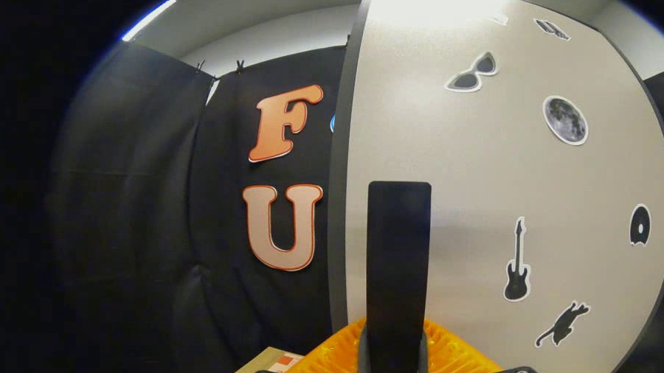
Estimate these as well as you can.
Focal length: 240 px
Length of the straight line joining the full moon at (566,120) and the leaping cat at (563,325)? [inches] 7.2
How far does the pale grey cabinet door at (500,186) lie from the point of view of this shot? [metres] 0.121
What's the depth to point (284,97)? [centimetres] 86.0
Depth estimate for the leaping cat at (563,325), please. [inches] 3.3
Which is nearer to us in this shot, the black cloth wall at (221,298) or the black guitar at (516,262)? black guitar
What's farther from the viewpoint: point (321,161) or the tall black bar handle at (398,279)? point (321,161)
